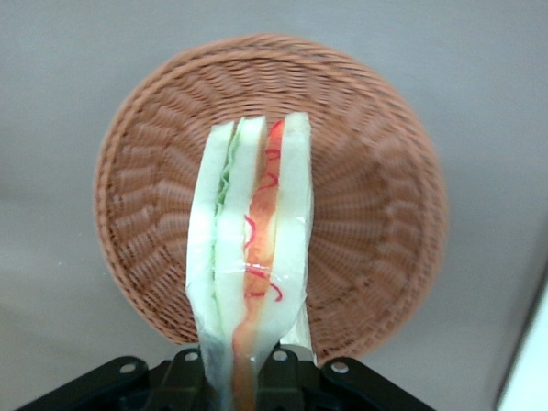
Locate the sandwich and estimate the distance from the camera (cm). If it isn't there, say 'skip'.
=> (253,262), 12.9 cm
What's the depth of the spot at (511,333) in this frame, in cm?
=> 34.6 cm
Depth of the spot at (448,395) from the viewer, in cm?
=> 37.3 cm
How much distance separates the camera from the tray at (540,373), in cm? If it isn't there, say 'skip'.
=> 35.0 cm
